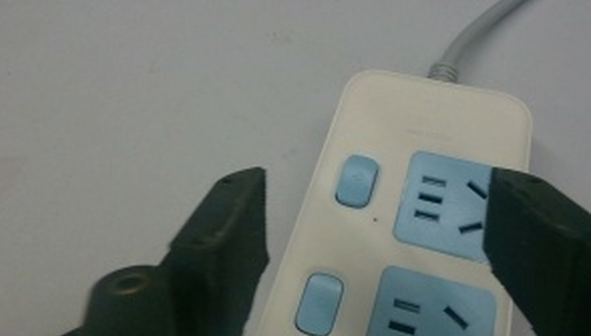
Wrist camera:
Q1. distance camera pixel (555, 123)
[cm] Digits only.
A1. 18

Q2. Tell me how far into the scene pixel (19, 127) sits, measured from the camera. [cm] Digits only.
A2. 22

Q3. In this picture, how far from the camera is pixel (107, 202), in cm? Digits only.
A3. 19

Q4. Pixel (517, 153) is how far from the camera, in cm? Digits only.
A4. 14

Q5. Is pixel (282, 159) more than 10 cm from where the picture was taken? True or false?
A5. true

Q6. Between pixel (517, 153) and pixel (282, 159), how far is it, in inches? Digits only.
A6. 4

